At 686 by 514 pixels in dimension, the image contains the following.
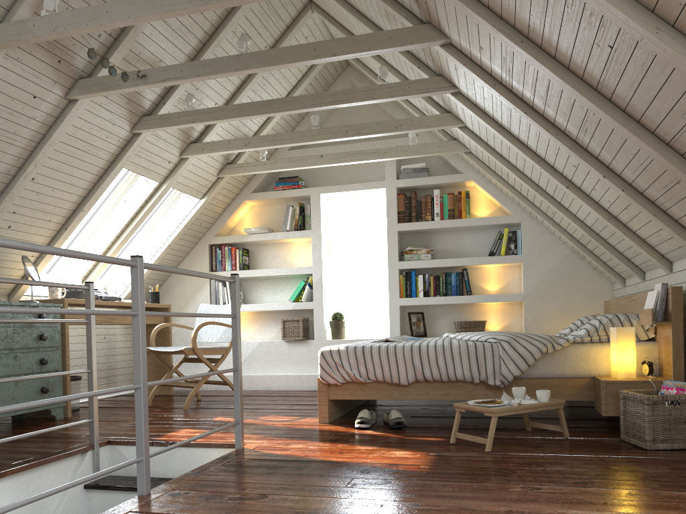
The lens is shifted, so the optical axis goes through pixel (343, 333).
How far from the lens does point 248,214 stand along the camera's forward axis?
18.8 feet

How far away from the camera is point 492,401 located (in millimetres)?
2728

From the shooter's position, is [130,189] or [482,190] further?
[482,190]

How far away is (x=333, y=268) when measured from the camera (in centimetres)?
552

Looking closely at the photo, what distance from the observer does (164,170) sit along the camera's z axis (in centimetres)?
442

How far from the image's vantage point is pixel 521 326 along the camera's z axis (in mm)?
5083

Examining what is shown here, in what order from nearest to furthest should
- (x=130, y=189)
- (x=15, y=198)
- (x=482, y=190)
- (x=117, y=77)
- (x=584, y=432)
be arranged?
(x=584, y=432), (x=117, y=77), (x=15, y=198), (x=130, y=189), (x=482, y=190)

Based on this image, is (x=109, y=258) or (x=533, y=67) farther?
(x=533, y=67)

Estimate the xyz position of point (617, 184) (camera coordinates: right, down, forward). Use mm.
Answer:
(1205, -655, 2587)

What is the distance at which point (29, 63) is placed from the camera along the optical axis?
2.96 meters

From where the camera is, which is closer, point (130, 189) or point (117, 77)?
point (117, 77)

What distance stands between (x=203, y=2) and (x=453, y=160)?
9.97ft

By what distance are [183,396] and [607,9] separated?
4364mm

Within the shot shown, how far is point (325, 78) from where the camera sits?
512 cm

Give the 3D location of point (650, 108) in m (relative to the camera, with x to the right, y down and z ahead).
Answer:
(0.98, -0.71, 1.87)

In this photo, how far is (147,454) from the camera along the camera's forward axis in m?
2.04

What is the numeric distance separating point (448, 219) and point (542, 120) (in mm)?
2372

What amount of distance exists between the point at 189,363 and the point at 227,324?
1.52 m

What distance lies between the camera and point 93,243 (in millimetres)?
4645

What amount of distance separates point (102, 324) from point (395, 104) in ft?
10.2

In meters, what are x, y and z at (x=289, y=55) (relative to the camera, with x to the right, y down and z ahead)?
(-0.27, -1.38, 2.92)

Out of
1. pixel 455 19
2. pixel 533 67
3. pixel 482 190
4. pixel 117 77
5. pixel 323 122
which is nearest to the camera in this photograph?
pixel 533 67

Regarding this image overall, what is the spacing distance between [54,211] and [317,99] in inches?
74.1
